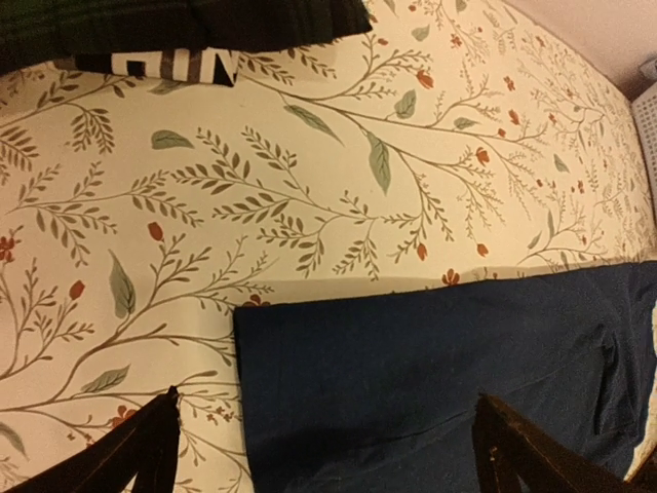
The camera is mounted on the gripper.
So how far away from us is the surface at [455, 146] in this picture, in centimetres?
24 centimetres
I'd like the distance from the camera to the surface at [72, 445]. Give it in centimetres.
13 centimetres
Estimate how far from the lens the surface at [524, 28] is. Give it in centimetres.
32 centimetres
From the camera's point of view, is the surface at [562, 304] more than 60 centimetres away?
nope
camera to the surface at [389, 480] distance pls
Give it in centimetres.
18 centimetres
